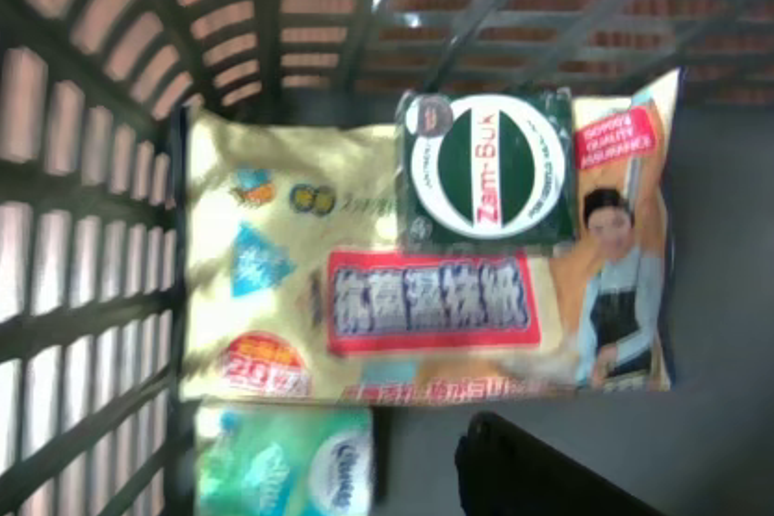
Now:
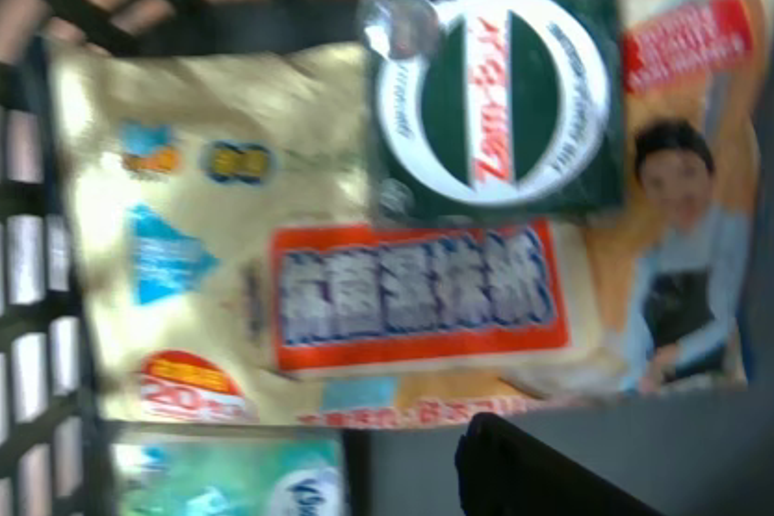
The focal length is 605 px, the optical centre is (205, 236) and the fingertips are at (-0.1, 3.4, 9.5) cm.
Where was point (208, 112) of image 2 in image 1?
[292, 164]
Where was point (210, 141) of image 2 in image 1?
[294, 183]
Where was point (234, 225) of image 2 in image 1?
[306, 244]
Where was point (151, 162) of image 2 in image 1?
[255, 194]
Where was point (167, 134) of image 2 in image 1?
[266, 175]
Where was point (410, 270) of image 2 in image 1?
[427, 286]
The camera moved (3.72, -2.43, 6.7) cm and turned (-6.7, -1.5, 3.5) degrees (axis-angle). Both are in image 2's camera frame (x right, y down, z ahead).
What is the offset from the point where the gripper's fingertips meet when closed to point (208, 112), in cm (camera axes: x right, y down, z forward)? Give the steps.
Same point in image 1: (292, 164)
Lens distortion: small
Without the rotation = (292, 164) rotated by (6.7, 1.5, -3.5) degrees = (303, 85)
Parallax in x = 303 - 208 = 95 px
Pixels from centre = 303 - 205 = 98 px
Depth = (focal length · move right - pixels from centre · move ahead) / parallax = (605 · 3.72 - 98 · 6.7) / 95 = (2250.6 - 656.6) / 95 = 1594 / 95 = 16.8 cm
Right of the camera = (x - centre x) · depth / focal length = (208 - 205) · 16.8 / 605 = 0.1 cm
Down from the camera = (y - centre y) · depth / focal length = (112 - 236) · 16.8 / 605 = -3.4 cm
Offset = (right, down, depth) - fingertips = (0.1, -3.4, 16.8) - (-0.1, 3.4, 9.5) = (0.2, -6.8, 7.3) cm
If I closed now, would that point be between the fingertips? no
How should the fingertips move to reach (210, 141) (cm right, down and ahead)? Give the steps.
Same point in image 1: (294, 183)
Lens distortion: small
Without the rotation = (294, 183) rotated by (6.7, 1.5, -3.5) degrees = (306, 104)
Parallax in x = 306 - 210 = 96 px
Pixels from centre = 306 - 205 = 101 px
Depth = (focal length · move right - pixels from centre · move ahead) / parallax = (605 · 3.72 - 101 · 6.7) / 96 = (2250.6 - 676.7) / 96 = 1573.9 / 96 = 16.4 cm
Right of the camera = (x - centre x) · depth / focal length = (210 - 205) · 16.4 / 605 = 0.1 cm
Down from the camera = (y - centre y) · depth / focal length = (141 - 236) · 16.4 / 605 = -2.6 cm
Offset = (right, down, depth) - fingertips = (0.1, -2.6, 16.4) - (-0.1, 3.4, 9.5) = (0.2, -6.0, 6.9) cm
If I closed now, would that point be between the fingertips? no
